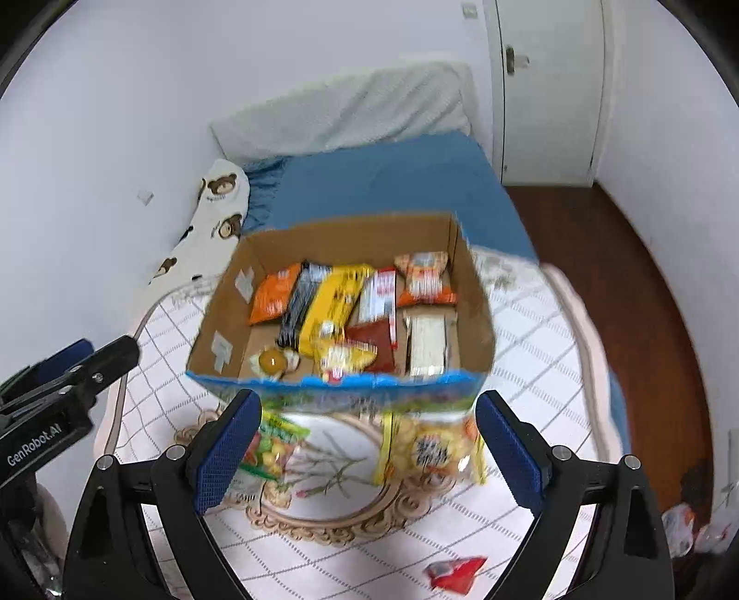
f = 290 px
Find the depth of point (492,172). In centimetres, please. 105.0
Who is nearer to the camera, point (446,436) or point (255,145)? point (446,436)
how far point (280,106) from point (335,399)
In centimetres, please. 159.0
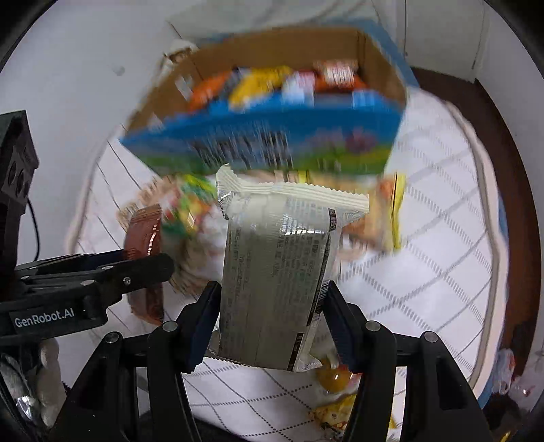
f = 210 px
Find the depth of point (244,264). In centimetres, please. 8.9
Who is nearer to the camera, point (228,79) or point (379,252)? point (379,252)
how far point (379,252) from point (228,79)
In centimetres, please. 40.6
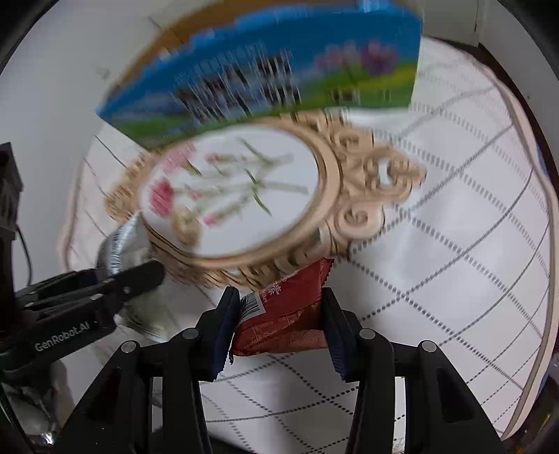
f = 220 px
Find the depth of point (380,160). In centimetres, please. 15.8
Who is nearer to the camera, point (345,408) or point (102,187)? point (345,408)
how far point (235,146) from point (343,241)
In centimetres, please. 14.2
